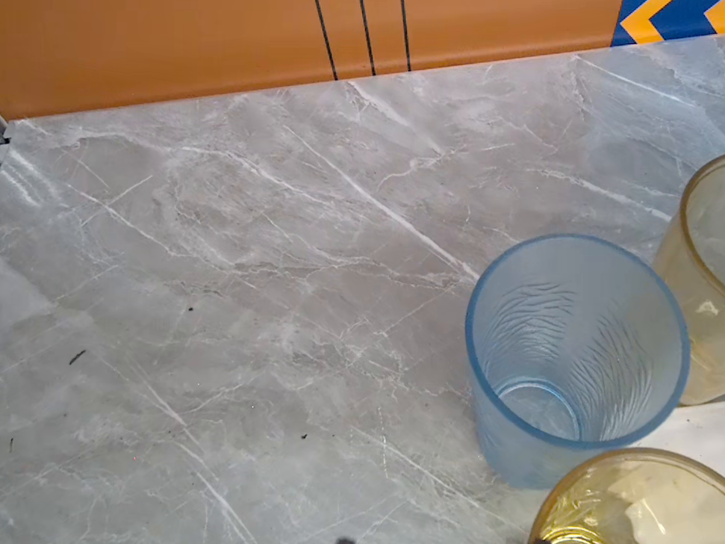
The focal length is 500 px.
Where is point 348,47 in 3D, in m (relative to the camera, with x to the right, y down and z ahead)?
(-0.010, -0.197, 0.484)

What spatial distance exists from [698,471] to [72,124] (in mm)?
542

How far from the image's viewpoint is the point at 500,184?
39.0 centimetres

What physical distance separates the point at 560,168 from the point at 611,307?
20.3 cm

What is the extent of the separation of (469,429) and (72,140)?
417mm

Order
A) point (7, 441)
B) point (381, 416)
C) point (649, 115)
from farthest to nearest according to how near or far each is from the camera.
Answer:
point (649, 115), point (7, 441), point (381, 416)

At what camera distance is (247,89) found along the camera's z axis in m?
0.52

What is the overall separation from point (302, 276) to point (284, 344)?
0.166 feet

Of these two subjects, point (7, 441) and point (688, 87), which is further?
point (688, 87)

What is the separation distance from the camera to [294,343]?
1.167 ft

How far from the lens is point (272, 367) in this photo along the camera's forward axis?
0.35 metres

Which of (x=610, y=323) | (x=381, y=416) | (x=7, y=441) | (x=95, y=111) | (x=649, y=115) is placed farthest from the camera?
(x=95, y=111)

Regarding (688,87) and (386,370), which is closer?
(386,370)

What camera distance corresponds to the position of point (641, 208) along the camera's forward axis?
1.170 feet

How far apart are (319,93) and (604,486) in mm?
399

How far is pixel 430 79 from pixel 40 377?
371mm

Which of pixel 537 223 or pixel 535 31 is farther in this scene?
pixel 535 31

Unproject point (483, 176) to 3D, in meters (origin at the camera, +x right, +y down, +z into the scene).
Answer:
(0.099, -0.072, 0.397)

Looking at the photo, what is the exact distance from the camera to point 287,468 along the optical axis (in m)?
0.32

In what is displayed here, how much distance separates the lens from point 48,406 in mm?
366

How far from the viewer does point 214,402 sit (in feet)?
1.13

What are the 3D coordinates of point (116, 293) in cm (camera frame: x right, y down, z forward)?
(-17.5, 1.5, 40.2)

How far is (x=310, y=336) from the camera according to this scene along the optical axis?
0.36 metres
